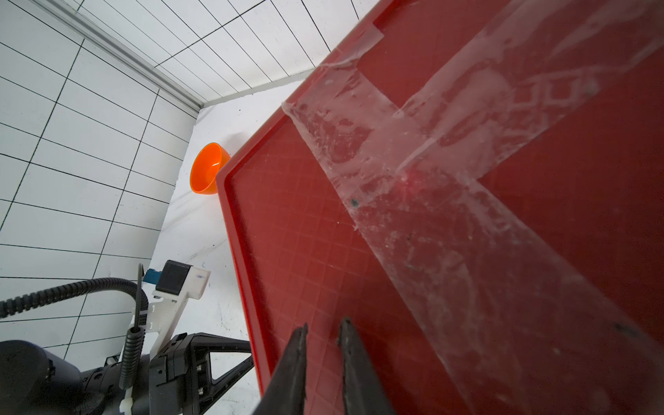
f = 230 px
Along the optical axis, what's the offset from the spot at pixel x=594, y=211 to the spot at pixel x=247, y=238?
approximately 0.077 m

Between the spot at pixel x=99, y=353 and the spot at pixel x=201, y=375, which is further from where the shot was taken?
the spot at pixel x=99, y=353

Taking depth into account, what's the distance between the spot at pixel x=594, y=211 and the spot at pixel x=536, y=256?
approximately 0.020 m

which one closer to camera, the spot at pixel x=536, y=256 or the spot at pixel x=294, y=36?
the spot at pixel x=536, y=256

Is the spot at pixel x=214, y=145 more than 0.97 m from where the picture was taken? Answer yes or no.
no

What is the distance between the spot at pixel x=294, y=36 and the spot at pixel x=247, y=238, measured point to point?
approximately 0.466 m

